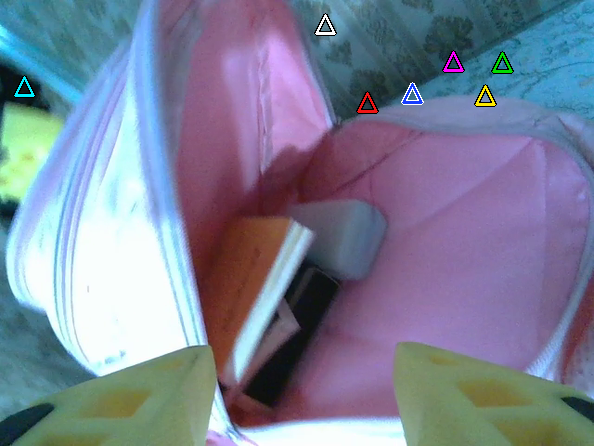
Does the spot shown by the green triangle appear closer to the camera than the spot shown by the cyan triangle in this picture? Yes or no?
no
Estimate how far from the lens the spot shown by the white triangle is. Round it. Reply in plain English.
The distance between the camera and the spot shown by the white triangle comes out to 54 cm.
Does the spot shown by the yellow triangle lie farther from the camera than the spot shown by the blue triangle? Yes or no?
no
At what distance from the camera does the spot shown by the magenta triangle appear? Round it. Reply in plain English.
The estimated depth of the spot shown by the magenta triangle from the camera is 53 cm.
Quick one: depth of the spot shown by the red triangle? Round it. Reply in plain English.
Measured from the camera, the spot shown by the red triangle is 63 cm away.
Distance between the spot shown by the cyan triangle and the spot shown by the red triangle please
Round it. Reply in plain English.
The distance of the spot shown by the cyan triangle from the spot shown by the red triangle is about 49 cm.
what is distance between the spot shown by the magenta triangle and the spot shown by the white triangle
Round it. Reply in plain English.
Taking depth into account, the spot shown by the magenta triangle and the spot shown by the white triangle are 19 cm apart.
